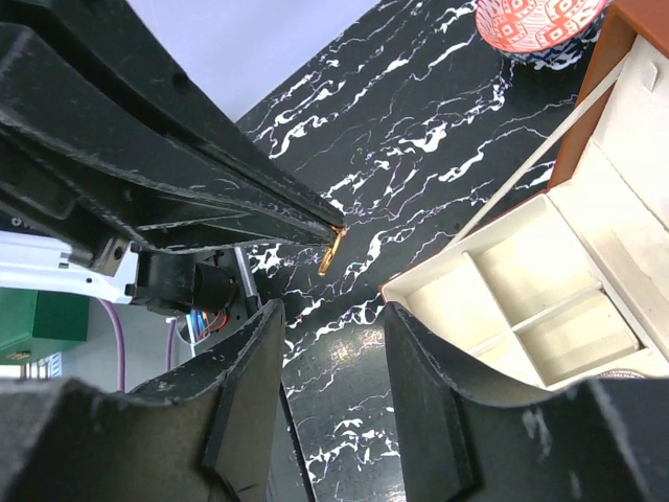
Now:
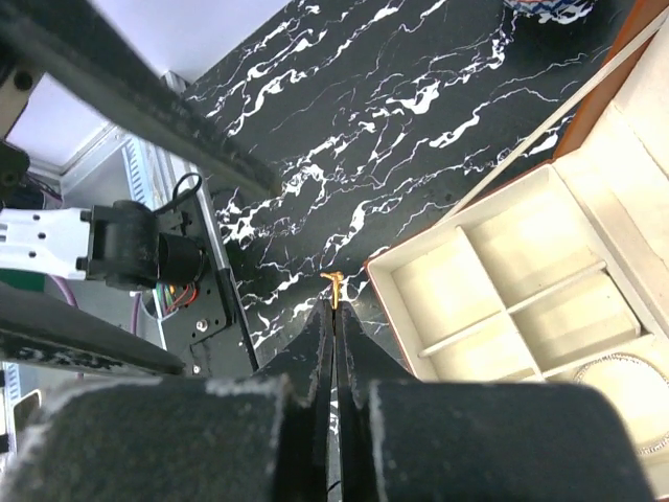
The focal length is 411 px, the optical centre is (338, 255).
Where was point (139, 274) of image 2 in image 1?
[177, 300]
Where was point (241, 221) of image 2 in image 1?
[269, 252]
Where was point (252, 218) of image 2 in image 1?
[278, 249]
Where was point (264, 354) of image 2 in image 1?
[288, 375]
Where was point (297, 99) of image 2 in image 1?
[319, 142]
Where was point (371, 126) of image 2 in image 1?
[386, 163]
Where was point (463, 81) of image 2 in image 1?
[468, 121]
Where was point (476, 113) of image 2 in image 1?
[480, 150]
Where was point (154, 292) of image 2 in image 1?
[188, 318]
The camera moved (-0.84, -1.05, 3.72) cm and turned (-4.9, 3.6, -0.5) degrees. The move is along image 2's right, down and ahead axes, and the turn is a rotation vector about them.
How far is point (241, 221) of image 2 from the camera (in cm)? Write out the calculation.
Same point in image 1: (269, 252)
Lens distortion: small
Corrected for the turn = (269, 252) rotated by (4.9, -3.6, 0.5) degrees = (242, 216)
Parallax in y = 216 - 221 = -5 px, too small to triangulate
Estimated depth: about 50.9 cm
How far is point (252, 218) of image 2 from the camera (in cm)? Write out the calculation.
Same point in image 1: (278, 249)
Lens distortion: small
Corrected for the turn = (278, 249) rotated by (4.9, -3.6, 0.5) degrees = (251, 213)
Parallax in y = 213 - 218 = -5 px, too small to triangulate
Estimated depth: about 50.3 cm
